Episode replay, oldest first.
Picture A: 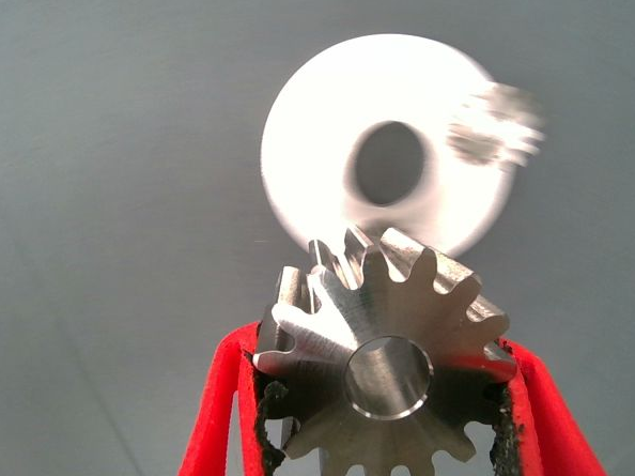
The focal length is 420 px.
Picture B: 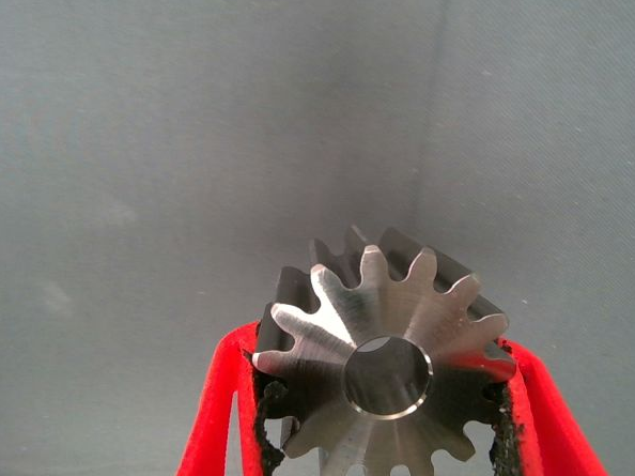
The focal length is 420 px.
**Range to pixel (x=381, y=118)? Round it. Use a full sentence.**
In this image, the depth of pixel (x=381, y=118) is roughly 16 cm.

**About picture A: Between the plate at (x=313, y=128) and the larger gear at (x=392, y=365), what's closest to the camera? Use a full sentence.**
Looking at the plate at (x=313, y=128) and the larger gear at (x=392, y=365), what sits nearer the lens is the larger gear.

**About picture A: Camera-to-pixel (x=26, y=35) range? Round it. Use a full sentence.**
From where the picture was taken, pixel (x=26, y=35) is about 22 cm away.

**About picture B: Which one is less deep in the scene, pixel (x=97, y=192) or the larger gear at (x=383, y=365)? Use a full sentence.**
Looking at pixel (x=97, y=192) and the larger gear at (x=383, y=365), what sits nearer the lens is the larger gear at (x=383, y=365).

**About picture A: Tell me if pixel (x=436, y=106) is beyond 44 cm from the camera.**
Nope.

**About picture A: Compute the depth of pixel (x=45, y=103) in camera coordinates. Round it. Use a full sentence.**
The distance from the camera to pixel (x=45, y=103) is 23 cm.

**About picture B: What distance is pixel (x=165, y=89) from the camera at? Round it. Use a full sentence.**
The estimated depth of pixel (x=165, y=89) from the camera is 16 cm.

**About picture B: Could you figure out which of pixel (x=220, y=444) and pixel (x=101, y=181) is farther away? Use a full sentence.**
As for pixel (x=220, y=444) and pixel (x=101, y=181), the farther away is pixel (x=101, y=181).

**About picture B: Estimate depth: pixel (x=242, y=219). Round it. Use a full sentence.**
The camera is separated from pixel (x=242, y=219) by 19 cm.

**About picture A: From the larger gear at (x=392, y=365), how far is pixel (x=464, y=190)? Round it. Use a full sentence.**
The Euclidean distance from the larger gear at (x=392, y=365) to pixel (x=464, y=190) measures 19 cm.

